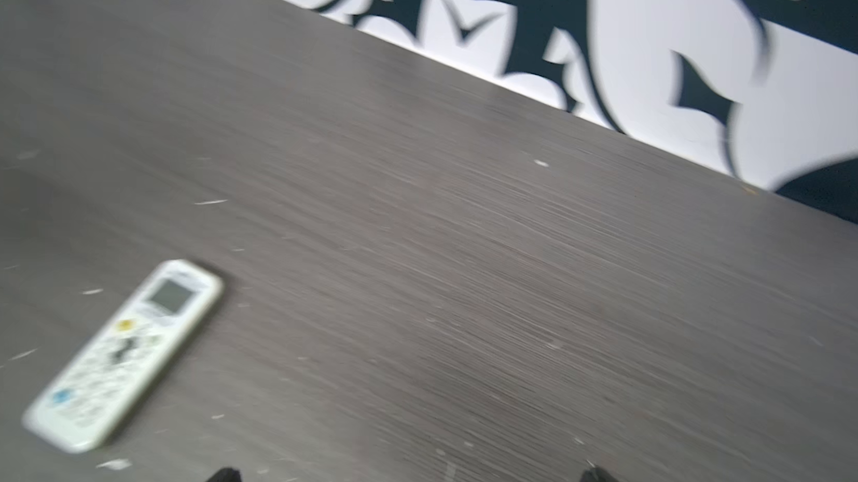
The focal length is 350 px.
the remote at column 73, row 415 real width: 53 mm
